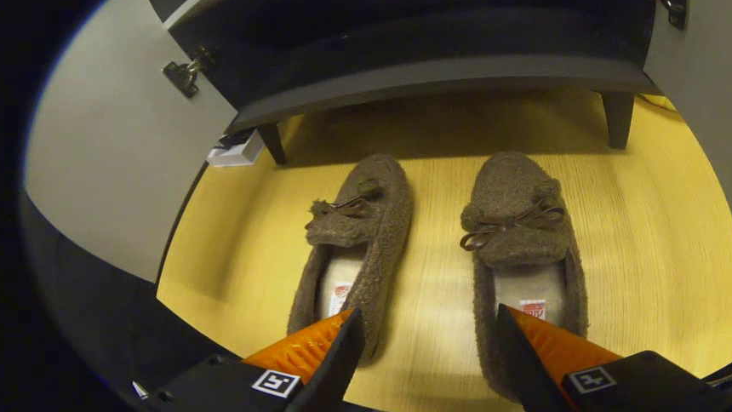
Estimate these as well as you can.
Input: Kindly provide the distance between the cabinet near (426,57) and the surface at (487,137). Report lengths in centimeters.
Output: 13.3cm
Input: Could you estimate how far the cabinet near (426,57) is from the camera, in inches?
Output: 8.8in
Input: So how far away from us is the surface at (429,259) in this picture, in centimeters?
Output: 24.5cm
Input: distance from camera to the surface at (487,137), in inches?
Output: 11.4in
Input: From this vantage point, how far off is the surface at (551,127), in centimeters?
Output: 25.8cm
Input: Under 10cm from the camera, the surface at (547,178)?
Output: nope
